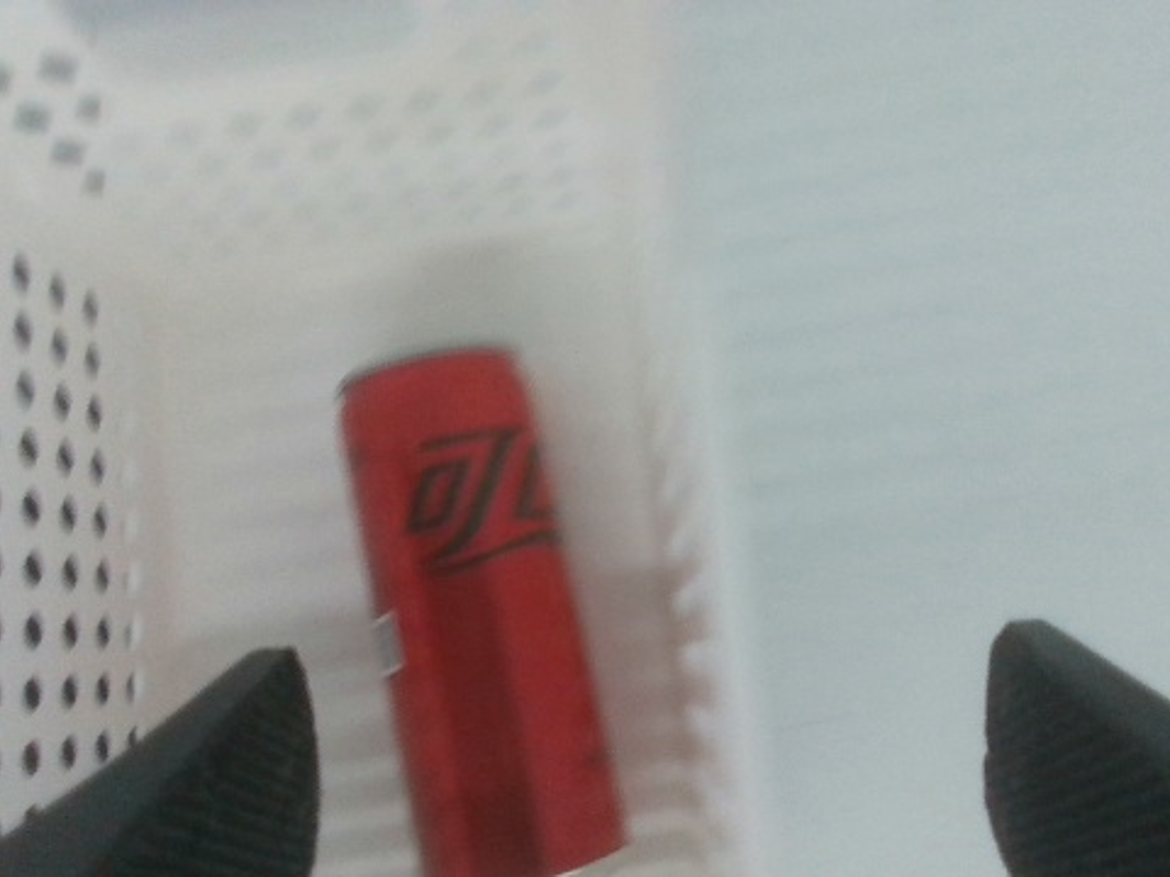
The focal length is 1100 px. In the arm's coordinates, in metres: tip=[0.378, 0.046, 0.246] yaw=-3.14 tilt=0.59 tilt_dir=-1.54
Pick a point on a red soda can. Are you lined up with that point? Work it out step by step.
Red soda can: at (508, 758)
Going straight down, the gripper lands at: (662, 704)
Offset right in the image ≈ -0.036 m
Offset up in the image ≈ -0.010 m
Image right, in the arm's axes = (cos(yaw), sin(yaw)) = (cos(-3.14), sin(-3.14)) = (-1.000, -0.002)
Image up, in the arm's axes = (-sin(yaw), cos(yaw)) = (0.002, -1.000)
Move = offset right * image right + offset up * image up = -0.036 * (-1.000, -0.002) + (-0.010) * (0.002, -1.000) = (0.036, 0.010) m
Target = tip + move = (0.378, 0.046) + (0.036, 0.010) = (0.414, 0.056) m
Distance to move = sqrt(0.036^2 + 0.010^2) = 0.037 m
Lined up (within 0.02 m)? 0.037 >= 0.02, so no
